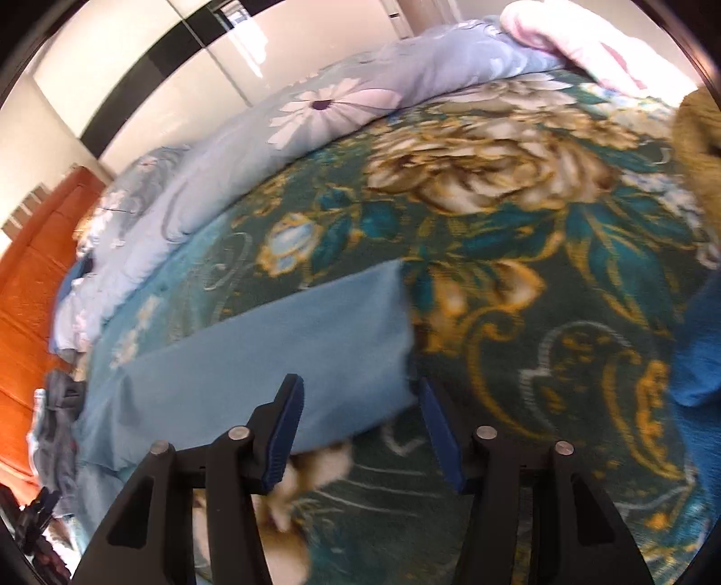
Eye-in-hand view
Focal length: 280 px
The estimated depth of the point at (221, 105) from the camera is 113.4 cm.
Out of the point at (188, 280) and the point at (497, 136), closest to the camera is the point at (497, 136).
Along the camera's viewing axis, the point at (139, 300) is 43.0 cm out.
